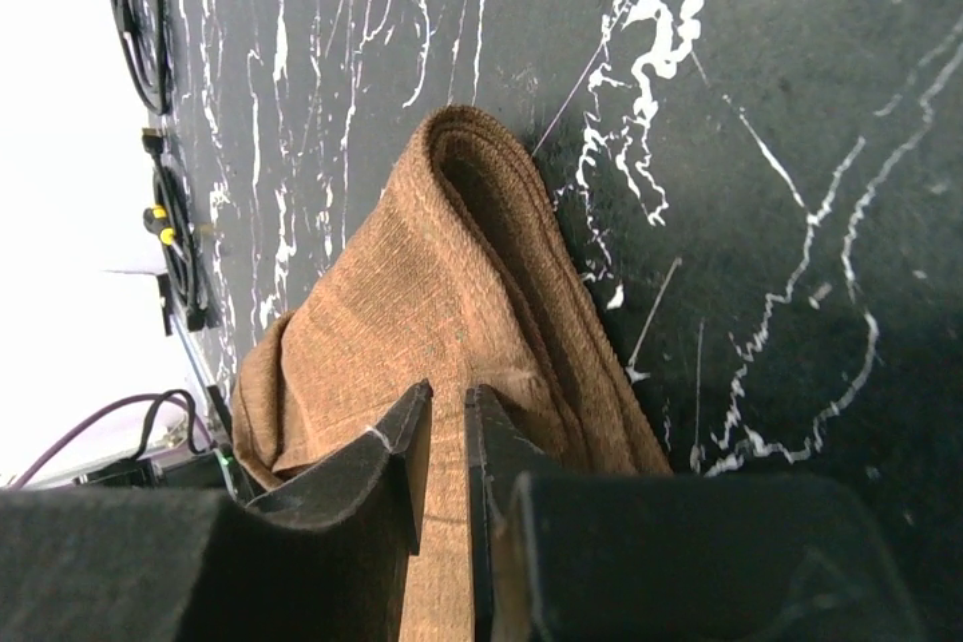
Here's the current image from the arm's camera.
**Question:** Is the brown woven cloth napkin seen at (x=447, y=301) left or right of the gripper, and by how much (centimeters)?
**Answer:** Maybe 0.1 centimetres to the right.

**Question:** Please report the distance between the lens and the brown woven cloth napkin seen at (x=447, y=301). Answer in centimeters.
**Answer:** The depth is 15.2 centimetres.

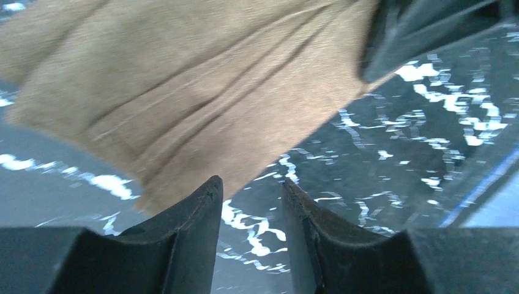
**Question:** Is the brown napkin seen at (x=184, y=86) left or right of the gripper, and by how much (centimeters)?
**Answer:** Maybe 4.1 centimetres to the left.

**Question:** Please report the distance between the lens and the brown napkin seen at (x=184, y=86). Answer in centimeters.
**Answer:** The depth is 16.4 centimetres.

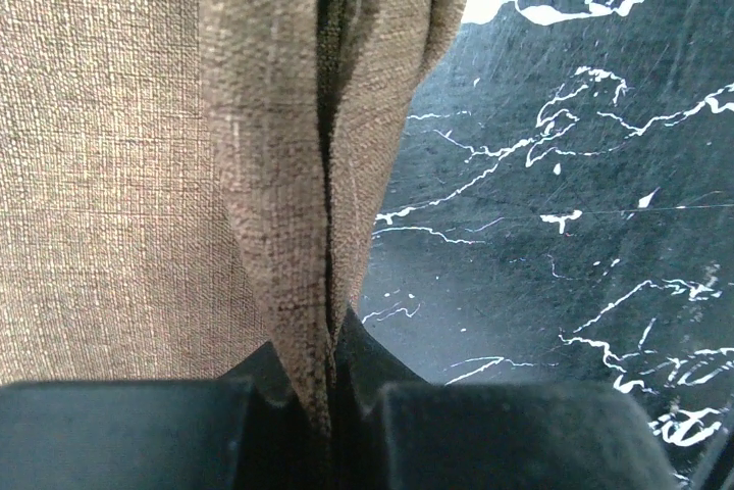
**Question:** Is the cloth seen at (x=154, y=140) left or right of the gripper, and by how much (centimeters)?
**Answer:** Maybe 4.3 centimetres to the left.

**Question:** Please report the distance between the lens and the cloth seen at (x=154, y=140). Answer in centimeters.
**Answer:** The depth is 11.0 centimetres.

